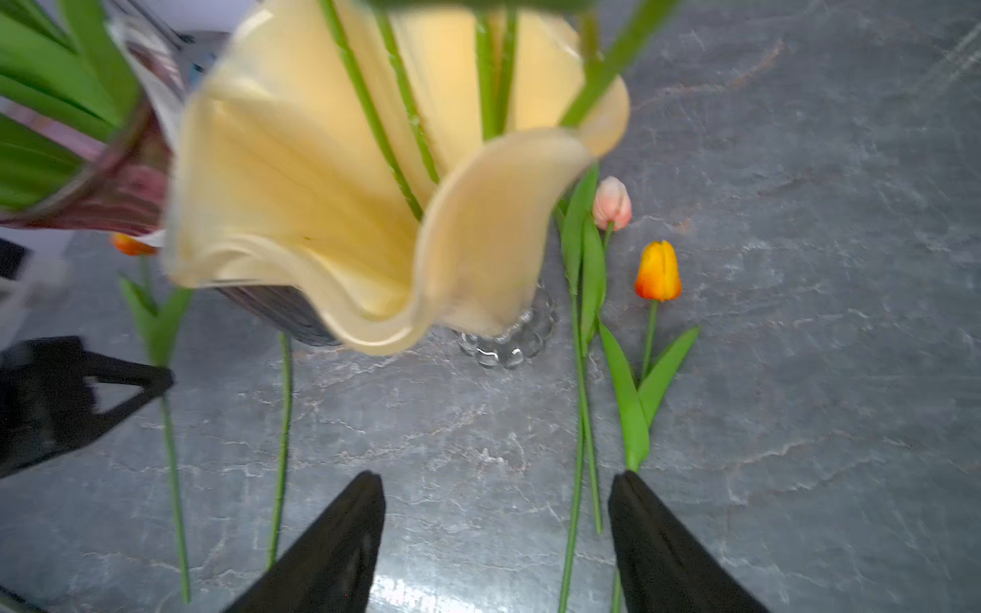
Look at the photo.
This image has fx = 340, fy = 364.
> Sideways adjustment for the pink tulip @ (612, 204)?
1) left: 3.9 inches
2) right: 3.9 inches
2
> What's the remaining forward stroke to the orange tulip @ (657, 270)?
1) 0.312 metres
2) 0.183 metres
2
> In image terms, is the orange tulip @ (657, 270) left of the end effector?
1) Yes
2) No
2
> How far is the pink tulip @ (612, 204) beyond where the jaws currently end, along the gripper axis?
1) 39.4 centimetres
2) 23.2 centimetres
2
